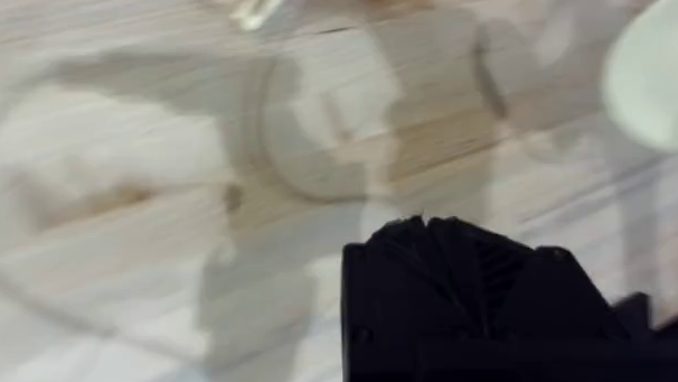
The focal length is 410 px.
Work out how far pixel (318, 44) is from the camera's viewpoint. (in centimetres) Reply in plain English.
The depth of pixel (318, 44) is 32.7 centimetres.
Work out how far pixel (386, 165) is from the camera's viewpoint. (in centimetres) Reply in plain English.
The depth of pixel (386, 165) is 36.6 centimetres.
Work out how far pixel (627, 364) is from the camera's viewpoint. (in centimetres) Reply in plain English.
The depth of pixel (627, 364) is 10.3 centimetres.
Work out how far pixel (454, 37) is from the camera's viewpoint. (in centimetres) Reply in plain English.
The depth of pixel (454, 37) is 37.4 centimetres.
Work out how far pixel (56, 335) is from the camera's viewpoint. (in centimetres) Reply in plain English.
The depth of pixel (56, 335) is 28.8 centimetres.
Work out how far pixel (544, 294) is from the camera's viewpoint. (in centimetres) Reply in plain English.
The depth of pixel (544, 294) is 14.2 centimetres.
